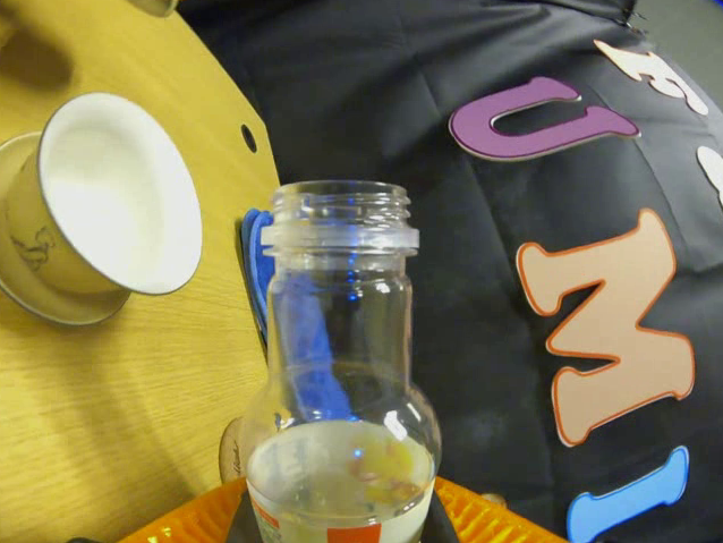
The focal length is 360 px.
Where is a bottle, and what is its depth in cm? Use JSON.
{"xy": [338, 424], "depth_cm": 8.6}
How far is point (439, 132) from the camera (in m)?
0.535
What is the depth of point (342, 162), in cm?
57.4
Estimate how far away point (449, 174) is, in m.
0.529
